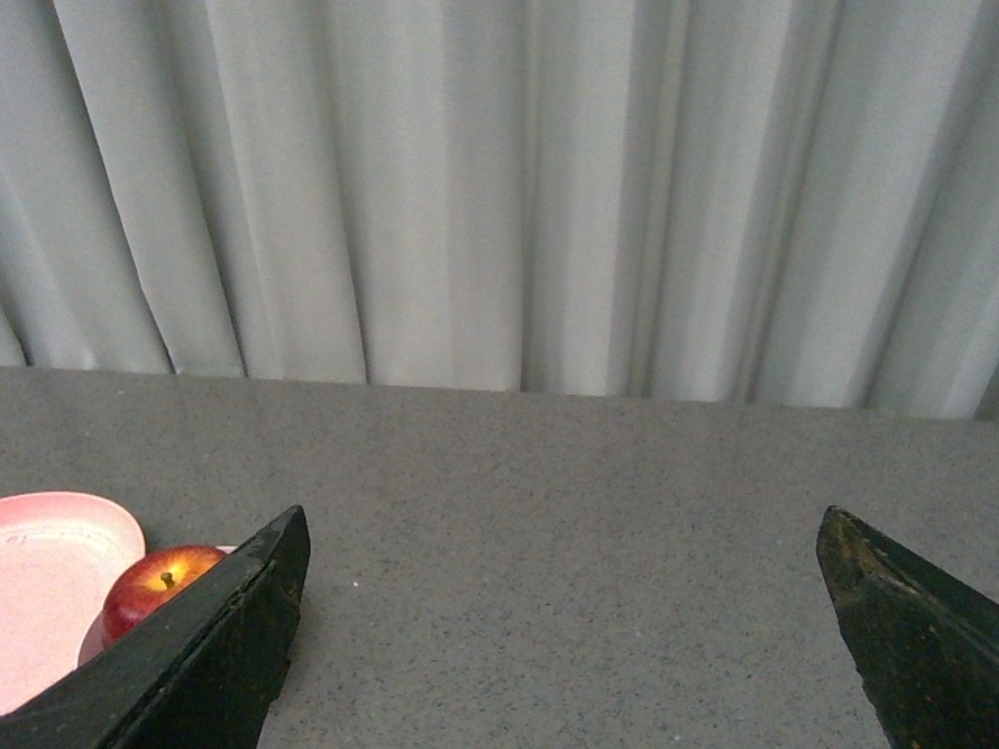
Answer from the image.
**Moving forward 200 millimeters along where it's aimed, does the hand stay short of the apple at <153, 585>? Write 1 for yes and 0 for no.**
0

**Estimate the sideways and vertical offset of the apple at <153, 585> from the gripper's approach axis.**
It's 20.2 centimeters left and 20.1 centimeters down.

